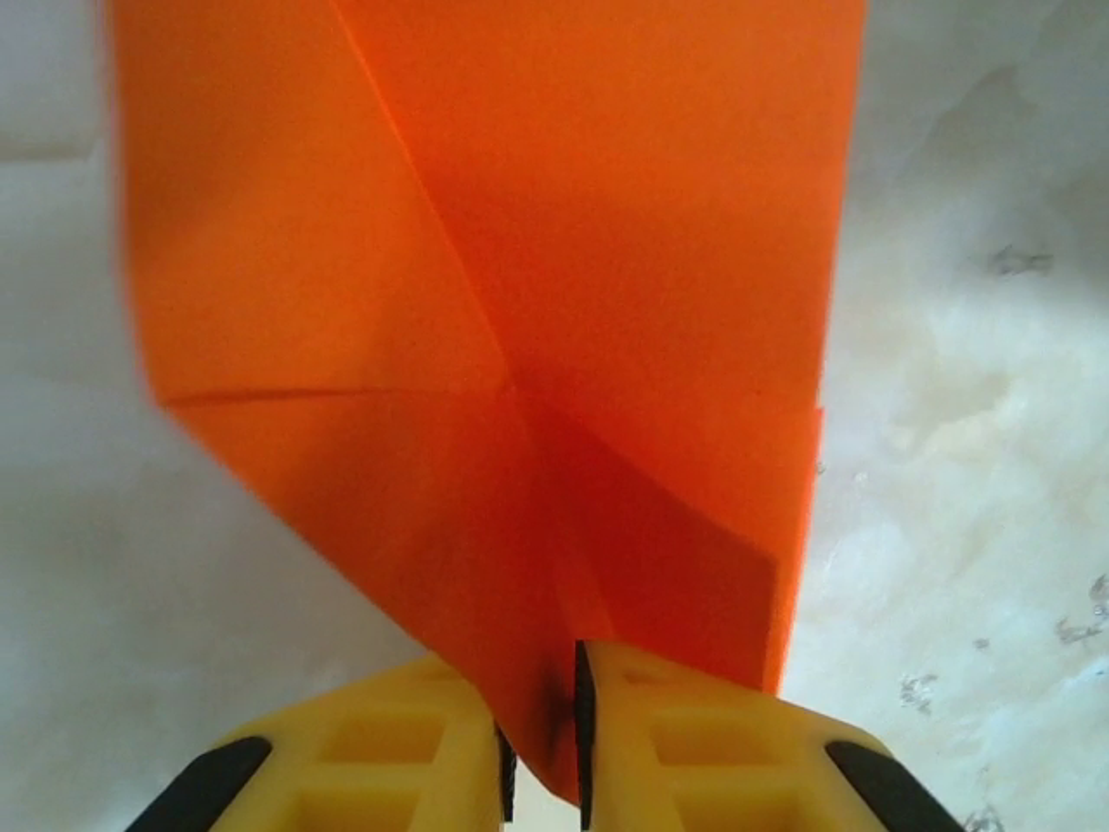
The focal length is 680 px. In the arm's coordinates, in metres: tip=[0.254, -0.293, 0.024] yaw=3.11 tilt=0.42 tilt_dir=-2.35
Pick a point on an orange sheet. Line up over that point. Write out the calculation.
Orange sheet: at (479, 264)
Where the gripper would land: (549, 670)
Offset right in the image ≈ -0.008 m
Offset up in the image ≈ 0.055 m
Image right, in the arm's axes = (cos(yaw), sin(yaw)) = (cos(3.11), sin(3.11)) = (-1.000, 0.032)
Image up, in the arm's axes = (-sin(yaw), cos(yaw)) = (-0.032, -1.000)
Move = offset right * image right + offset up * image up = -0.008 * (-1.000, 0.032) + 0.055 * (-0.032, -1.000) = (0.006, -0.055) m
New position = tip + move = (0.254, -0.293) + (0.006, -0.055) = (0.260, -0.348) m
Length of the move = sqrt(0.006^2 + (-0.055)^2) = 0.055 m
Lined up before the move (within 0.02 m)? 0.055 >= 0.02, so no
